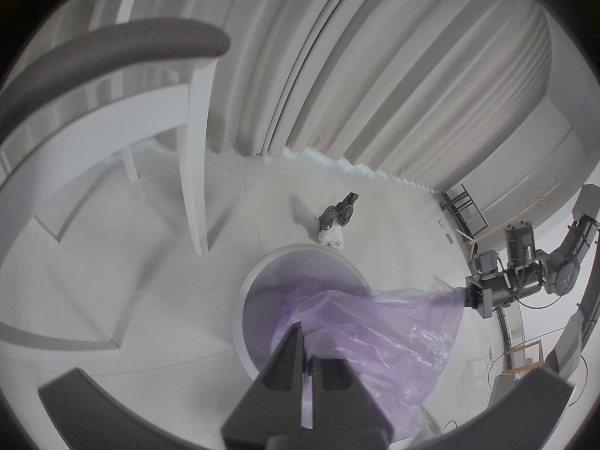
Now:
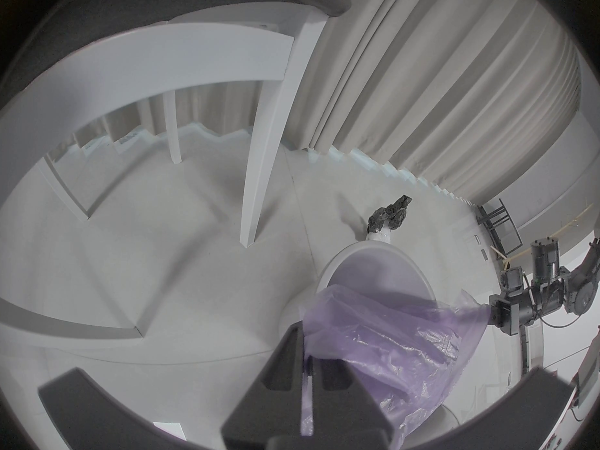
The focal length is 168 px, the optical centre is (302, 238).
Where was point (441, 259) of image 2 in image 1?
[401, 247]
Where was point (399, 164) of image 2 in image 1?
[354, 160]
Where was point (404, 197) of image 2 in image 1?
[351, 194]
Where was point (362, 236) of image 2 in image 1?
[315, 234]
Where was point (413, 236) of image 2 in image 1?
[370, 228]
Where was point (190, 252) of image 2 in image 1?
[152, 265]
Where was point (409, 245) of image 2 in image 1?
[365, 238]
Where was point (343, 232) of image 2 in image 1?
[295, 232]
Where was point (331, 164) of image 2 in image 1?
[285, 166]
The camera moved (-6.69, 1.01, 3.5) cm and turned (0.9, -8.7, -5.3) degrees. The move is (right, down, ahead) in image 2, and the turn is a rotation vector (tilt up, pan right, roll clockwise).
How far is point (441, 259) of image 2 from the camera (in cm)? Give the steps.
Same point in image 1: (401, 247)
Lens distortion: too large to triangulate
Depth ~ 72.1 cm
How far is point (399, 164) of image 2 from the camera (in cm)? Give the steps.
Same point in image 1: (354, 160)
Lens distortion: too large to triangulate
Depth ~ 85.9 cm
